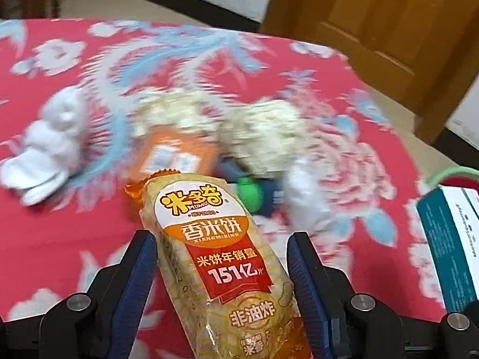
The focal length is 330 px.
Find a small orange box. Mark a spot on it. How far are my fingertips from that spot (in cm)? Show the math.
Where the fingertips would meet: at (224, 239), depth ≈ 13.1 cm
Small orange box: at (168, 148), depth ≈ 19.4 cm
Forward = object depth − fingertip depth = 19.4 − 13.1 = 6.3 cm
Right of the fingertips ≈ -3.3 cm
Down from the fingertips ≈ -3.8 cm
Total distance = √(forward² + right² + down²) = √(6.3² + (-3.3)² + (-3.8)²) = 8.1 cm
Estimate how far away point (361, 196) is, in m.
0.272
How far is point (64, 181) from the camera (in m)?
0.207
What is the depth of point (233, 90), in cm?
33.9
